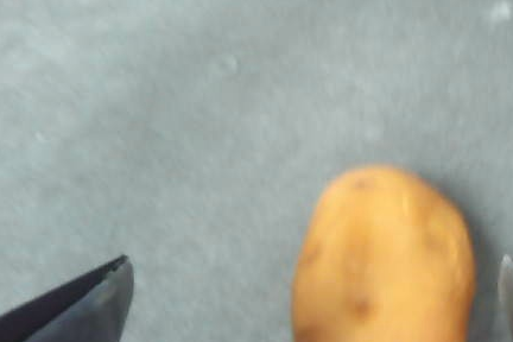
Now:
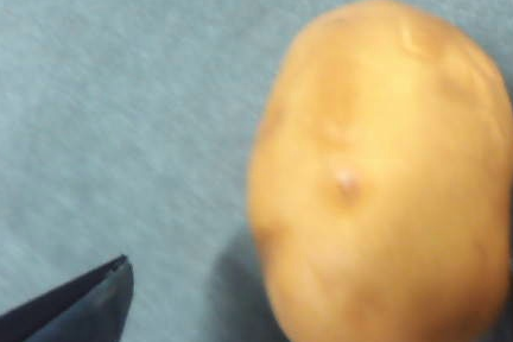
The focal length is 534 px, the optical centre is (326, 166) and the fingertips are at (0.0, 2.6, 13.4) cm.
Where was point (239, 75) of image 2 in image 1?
[277, 192]
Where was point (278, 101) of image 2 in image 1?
[317, 240]
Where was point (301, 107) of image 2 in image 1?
[333, 248]
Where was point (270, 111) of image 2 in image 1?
[310, 244]
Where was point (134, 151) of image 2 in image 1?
[193, 245]
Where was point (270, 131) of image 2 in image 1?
[311, 260]
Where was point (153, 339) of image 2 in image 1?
out of view
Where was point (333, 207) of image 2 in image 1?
[352, 317]
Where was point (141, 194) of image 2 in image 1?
[198, 279]
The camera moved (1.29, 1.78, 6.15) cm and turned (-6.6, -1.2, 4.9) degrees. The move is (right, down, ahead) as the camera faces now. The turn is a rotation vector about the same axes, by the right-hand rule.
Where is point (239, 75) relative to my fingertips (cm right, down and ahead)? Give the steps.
In image 1: (277, 192)
Lens distortion: small
Without the rotation = (277, 192) rotated by (6.6, 1.2, -4.9) degrees = (288, 134)
Shift in y = 134 - 75 = 59 px
Pixels from centre = 134 - 166 = -32 px
Depth = (focal length * move down - pixels from centre * move ahead) / shift = (534 * 1.78 - (-32) * 6.15) / 59 = (950.52 - (-196.8)) / 59 = 1147.32 / 59 = 19.4 cm
Right of the camera = (x - centre x) * depth / focal length = (239 - 326) * 19.4 / 534 = -3.2 cm
Down from the camera = (y - centre y) * depth / focal length = (75 - 166) * 19.4 / 534 = -3.3 cm
From the fingertips = (right, down, depth) - fingertips = (-3.2, -3.3, 19.4) - (0.0, 2.6, 13.4) = (-3.2, -5.9, 6.0) cm
Is that point where the fingertips would close? no
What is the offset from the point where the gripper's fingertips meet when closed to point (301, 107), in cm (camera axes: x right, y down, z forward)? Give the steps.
In image 1: (333, 248)
Lens distortion: small
Without the rotation = (333, 248) rotated by (6.6, 1.2, -4.9) degrees = (348, 185)
Shift in y = 185 - 107 = 78 px
Pixels from centre = 185 - 166 = 19 px
Depth = (focal length * move down - pixels from centre * move ahead) / shift = (534 * 1.78 - 19 * 6.15) / 78 = (950.52 - 116.85) / 78 = 833.67 / 78 = 10.7 cm
Right of the camera = (x - centre x) * depth / focal length = (301 - 326) * 10.7 / 534 = -0.5 cm
Down from the camera = (y - centre y) * depth / focal length = (107 - 166) * 10.7 / 534 = -1.2 cm
From the fingertips = (right, down, depth) - fingertips = (-0.5, -1.2, 10.7) - (0.0, 2.6, 13.4) = (-0.5, -3.8, -2.7) cm
Is that point where the fingertips would close? no
